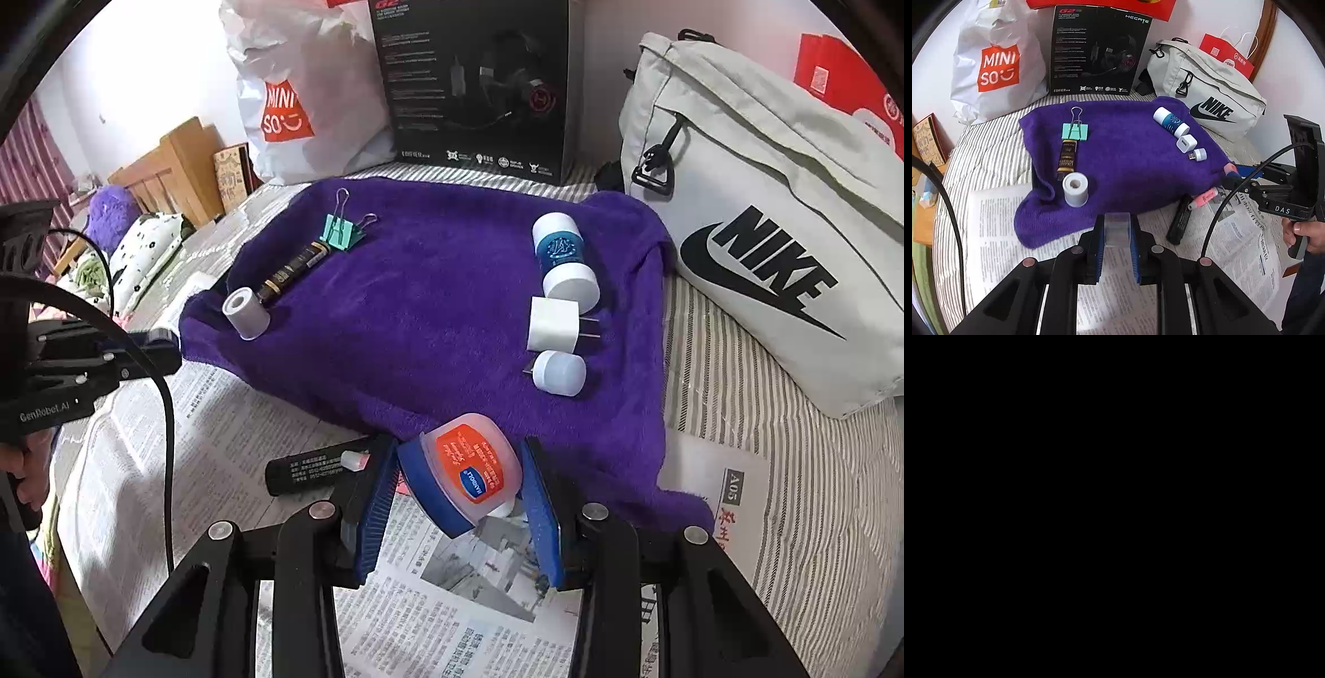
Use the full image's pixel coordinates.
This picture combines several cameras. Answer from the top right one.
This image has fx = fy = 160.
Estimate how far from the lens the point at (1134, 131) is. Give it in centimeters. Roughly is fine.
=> 29 centimeters
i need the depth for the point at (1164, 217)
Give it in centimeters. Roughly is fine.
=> 21 centimeters
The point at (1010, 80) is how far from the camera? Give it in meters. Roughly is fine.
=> 0.20 meters
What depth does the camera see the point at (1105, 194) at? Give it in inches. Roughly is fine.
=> 8 inches
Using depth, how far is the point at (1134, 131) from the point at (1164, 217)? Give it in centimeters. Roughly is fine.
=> 17 centimeters
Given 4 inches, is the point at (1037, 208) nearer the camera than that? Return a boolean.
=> false
